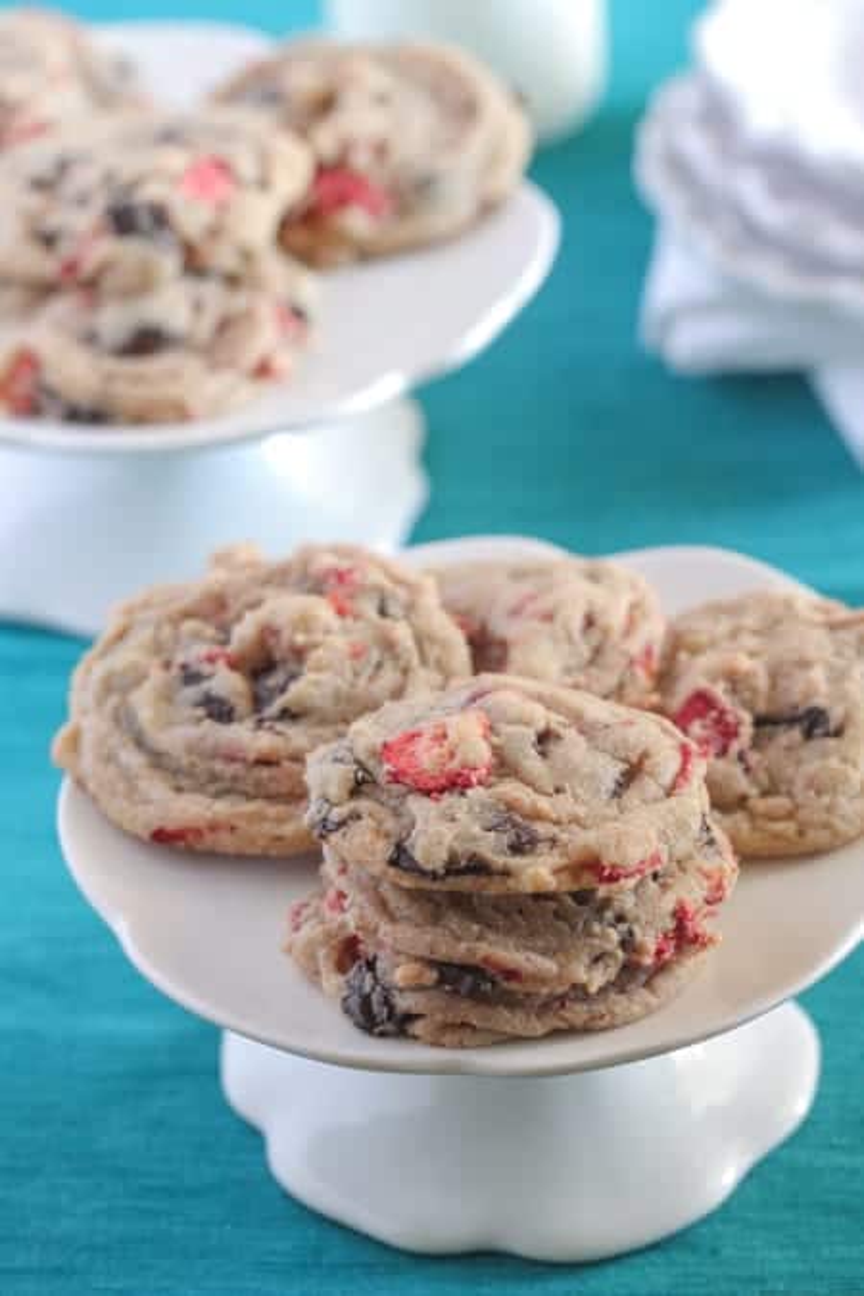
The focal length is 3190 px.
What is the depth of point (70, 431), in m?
0.766
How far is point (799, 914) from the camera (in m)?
0.585
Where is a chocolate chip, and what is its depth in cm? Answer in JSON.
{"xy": [803, 722], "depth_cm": 60.7}
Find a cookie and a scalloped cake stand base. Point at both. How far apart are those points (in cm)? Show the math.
Cookie: pixel (507, 953), depth ≈ 54.7 cm
Scalloped cake stand base: pixel (532, 1143), depth ≈ 61.3 cm
Difference in the image plane ≈ 4.3 cm
Depth difference = 61.3 − 54.7 = 6.6 cm
Total distance = √(difference in the image plane² + depth difference²) = √(4.3² + 6.6²) = 7.9 cm
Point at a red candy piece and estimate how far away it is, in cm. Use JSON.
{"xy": [434, 757], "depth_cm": 55.5}
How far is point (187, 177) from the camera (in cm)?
78.7
